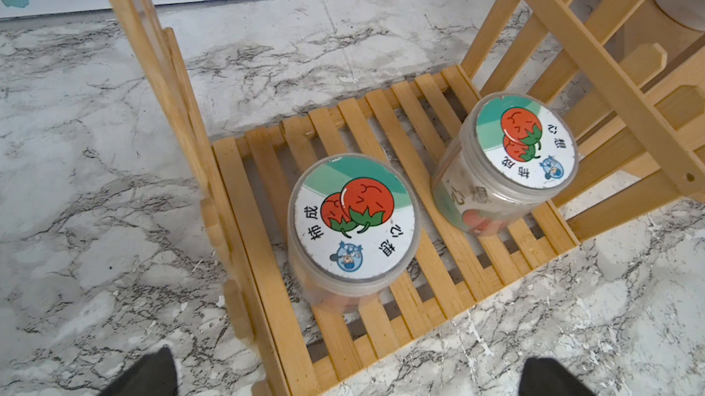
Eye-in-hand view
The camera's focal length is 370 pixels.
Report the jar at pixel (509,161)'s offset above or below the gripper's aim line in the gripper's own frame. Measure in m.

down: 0.030

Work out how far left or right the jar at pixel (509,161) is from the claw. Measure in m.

right: 0.114

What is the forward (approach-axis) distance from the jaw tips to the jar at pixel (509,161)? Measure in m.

0.171

